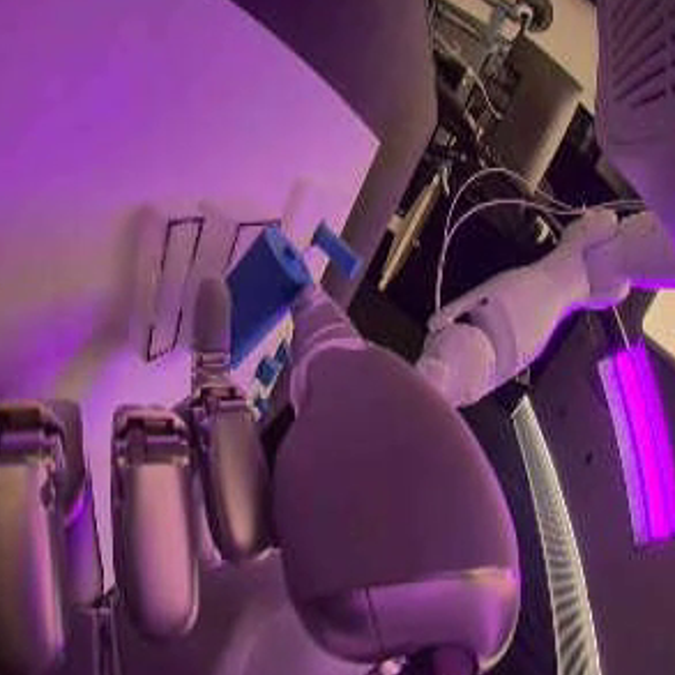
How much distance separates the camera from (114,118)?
68mm

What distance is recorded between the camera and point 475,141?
0.662m

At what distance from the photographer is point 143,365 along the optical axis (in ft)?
0.443

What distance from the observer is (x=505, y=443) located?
2.494 meters

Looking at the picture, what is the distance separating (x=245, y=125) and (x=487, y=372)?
0.364 meters

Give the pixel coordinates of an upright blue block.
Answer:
[268, 282]

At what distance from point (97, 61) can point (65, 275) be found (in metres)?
0.055

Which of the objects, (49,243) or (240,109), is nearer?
(49,243)

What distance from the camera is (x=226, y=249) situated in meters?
0.131

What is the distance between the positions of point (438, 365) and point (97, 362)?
1.157 ft

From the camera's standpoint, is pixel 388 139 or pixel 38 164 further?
pixel 388 139

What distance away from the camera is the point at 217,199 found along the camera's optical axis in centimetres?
13.3

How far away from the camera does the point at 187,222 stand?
104mm

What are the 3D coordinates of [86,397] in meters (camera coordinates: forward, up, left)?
(0.103, -0.019, 0.108)

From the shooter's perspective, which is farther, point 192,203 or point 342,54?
point 342,54

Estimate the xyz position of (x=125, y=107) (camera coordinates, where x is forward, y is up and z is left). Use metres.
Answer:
(0.070, 0.059, 0.060)

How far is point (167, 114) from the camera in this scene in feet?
0.282

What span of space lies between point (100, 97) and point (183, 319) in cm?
8.7
